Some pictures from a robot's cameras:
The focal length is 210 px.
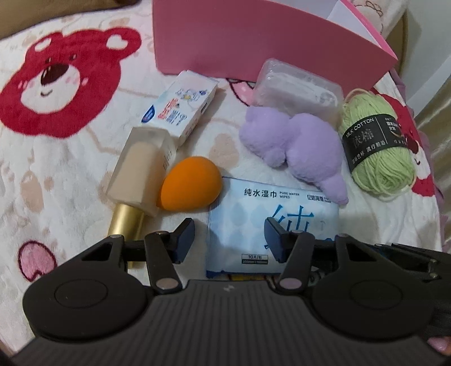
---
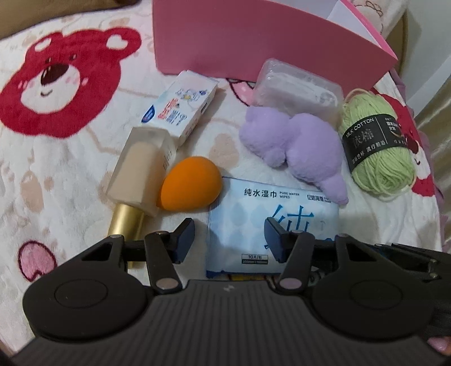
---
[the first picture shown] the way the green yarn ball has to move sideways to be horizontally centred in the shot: left.
